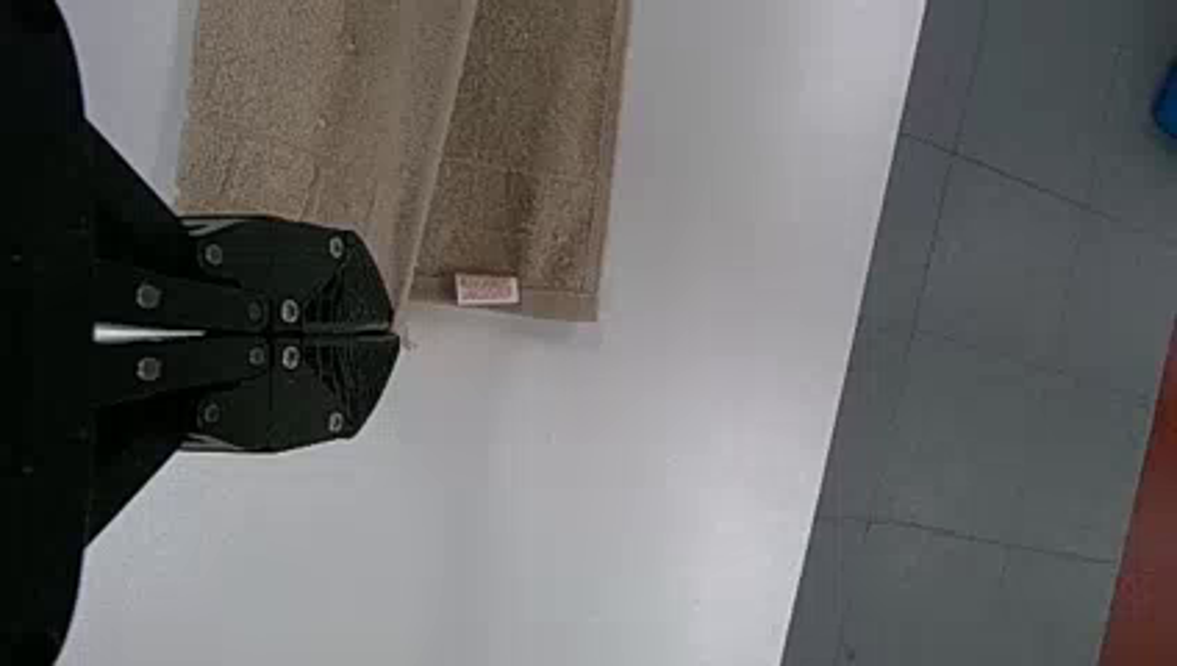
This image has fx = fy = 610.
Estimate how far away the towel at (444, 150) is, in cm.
25.8
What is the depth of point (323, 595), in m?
0.28
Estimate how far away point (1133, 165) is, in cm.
146.8
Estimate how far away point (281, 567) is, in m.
0.27
